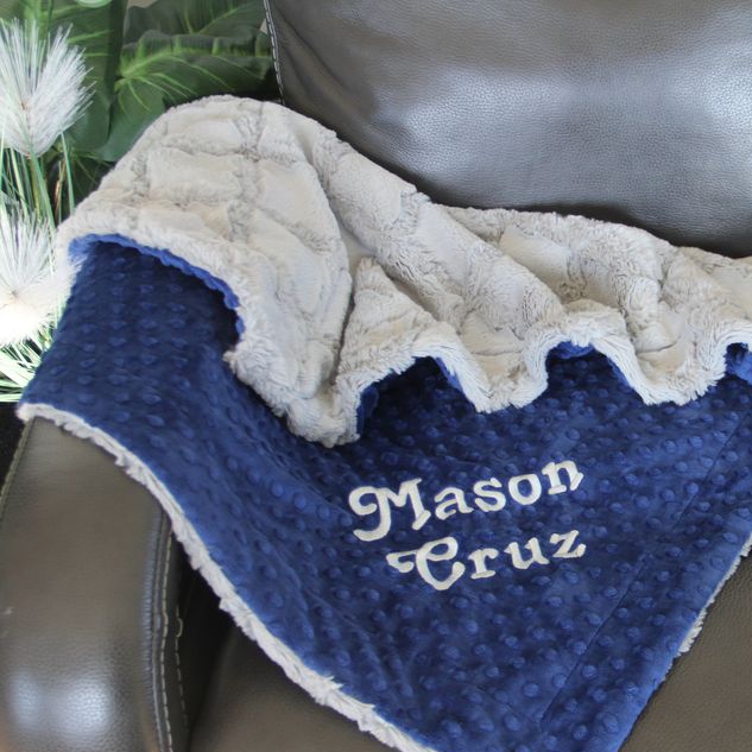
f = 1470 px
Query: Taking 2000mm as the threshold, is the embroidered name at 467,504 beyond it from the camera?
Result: no
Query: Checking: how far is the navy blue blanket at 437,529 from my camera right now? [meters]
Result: I'd estimate 1.187m.
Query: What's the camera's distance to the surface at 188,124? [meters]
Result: Depth: 1.317m.
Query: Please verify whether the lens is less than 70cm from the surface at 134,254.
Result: no
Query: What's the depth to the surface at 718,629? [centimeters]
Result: 111.0cm from the camera.
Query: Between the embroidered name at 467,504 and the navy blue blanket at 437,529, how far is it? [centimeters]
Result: 3.6cm
